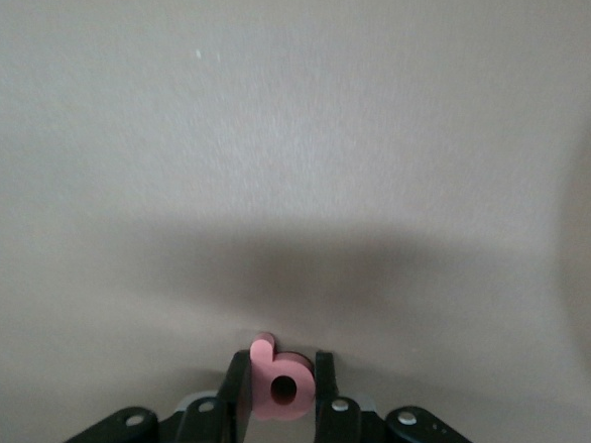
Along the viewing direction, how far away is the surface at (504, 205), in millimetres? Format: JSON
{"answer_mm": 153}
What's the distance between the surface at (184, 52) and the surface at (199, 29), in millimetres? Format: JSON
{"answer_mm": 11}
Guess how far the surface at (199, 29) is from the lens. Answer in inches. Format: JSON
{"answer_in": 5.9}
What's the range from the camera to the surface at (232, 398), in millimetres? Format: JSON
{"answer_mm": 126}
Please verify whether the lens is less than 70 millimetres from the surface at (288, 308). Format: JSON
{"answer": false}
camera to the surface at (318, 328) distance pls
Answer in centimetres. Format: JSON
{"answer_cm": 15.8}
